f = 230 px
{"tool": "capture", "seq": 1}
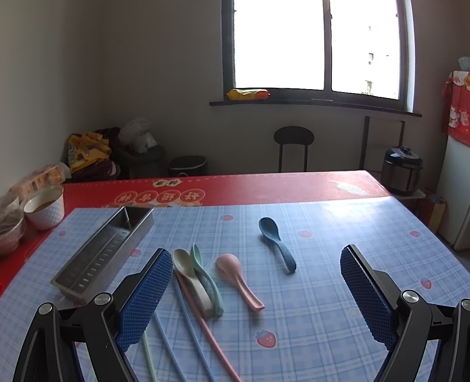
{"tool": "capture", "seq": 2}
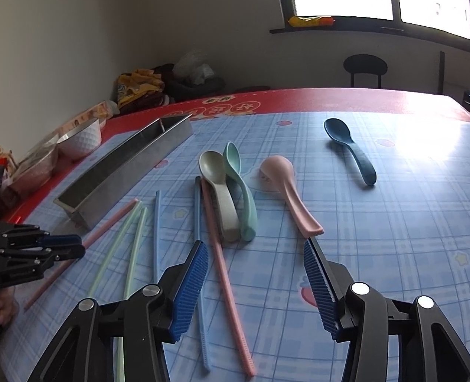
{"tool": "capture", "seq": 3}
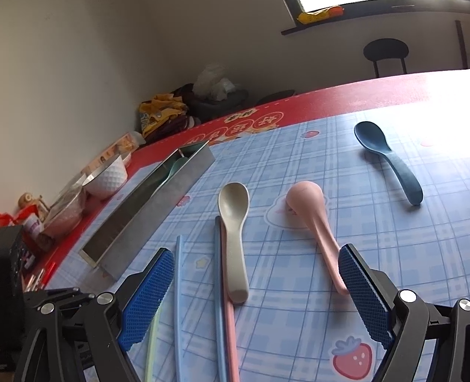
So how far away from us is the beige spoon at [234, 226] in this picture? approx. 23.2 centimeters
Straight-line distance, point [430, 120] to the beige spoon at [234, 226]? approx. 31.0 centimeters
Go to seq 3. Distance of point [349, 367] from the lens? approx. 9.2 centimeters
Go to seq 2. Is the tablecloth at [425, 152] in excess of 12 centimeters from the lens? yes
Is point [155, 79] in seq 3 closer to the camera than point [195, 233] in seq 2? no
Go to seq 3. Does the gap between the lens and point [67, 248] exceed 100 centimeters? no
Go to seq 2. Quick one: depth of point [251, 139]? approx. 36.1 centimeters
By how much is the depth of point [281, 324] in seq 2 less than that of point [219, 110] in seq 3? 97.6 centimeters
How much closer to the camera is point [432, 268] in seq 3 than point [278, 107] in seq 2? 36.4 centimeters
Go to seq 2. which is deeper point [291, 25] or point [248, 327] point [291, 25]
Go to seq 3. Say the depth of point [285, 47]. approx. 105.0 centimeters
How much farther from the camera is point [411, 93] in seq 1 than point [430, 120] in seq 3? 103.1 centimeters
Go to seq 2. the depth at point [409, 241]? approx. 15.0 centimeters
